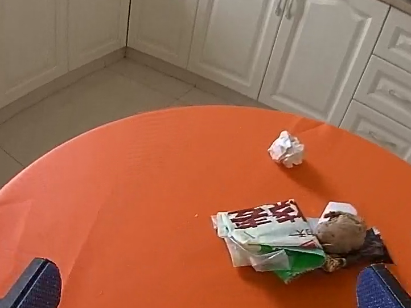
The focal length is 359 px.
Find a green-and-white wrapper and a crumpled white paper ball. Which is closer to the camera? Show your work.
Green-and-white wrapper: at (266, 232), depth ≈ 30.5 cm
Crumpled white paper ball: at (285, 150), depth ≈ 40.8 cm
Comparison: 30.5 < 40.8
Closer: green-and-white wrapper
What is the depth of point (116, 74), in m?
1.87
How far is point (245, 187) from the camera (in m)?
0.38
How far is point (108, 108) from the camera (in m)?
1.62
